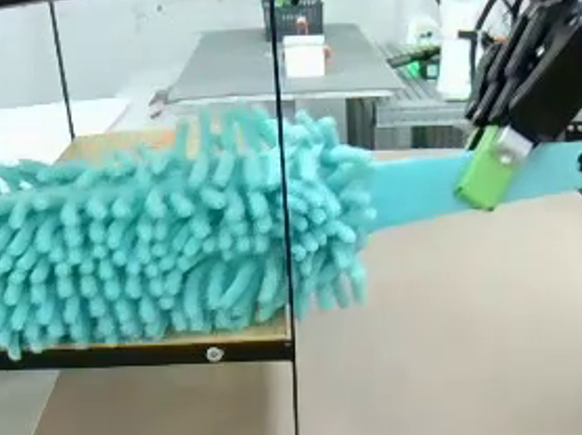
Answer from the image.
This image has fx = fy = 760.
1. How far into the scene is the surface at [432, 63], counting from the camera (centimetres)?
Roughly 242.0 centimetres.
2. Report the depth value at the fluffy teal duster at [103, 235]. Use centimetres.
I'd estimate 33.4 centimetres.
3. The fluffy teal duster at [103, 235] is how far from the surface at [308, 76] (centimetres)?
175.0 centimetres or so.
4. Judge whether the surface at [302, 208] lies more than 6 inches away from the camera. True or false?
true
